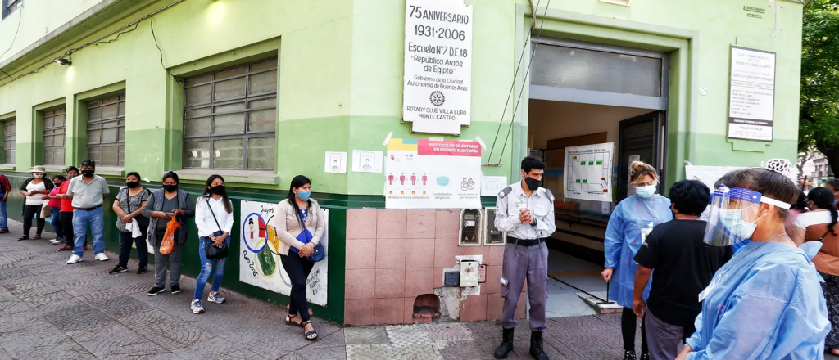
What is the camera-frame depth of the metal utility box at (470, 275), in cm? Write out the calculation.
Edges: (469, 260), (469, 287)
Actual size across the line of sight ~ 30.8 cm
Size in pixels = 287 - 260 = 27 px
Focal length ~ 420 px
Depth = focal length * actual size / size in pixels = 420 * 30.8 / 27 = 479.1 cm
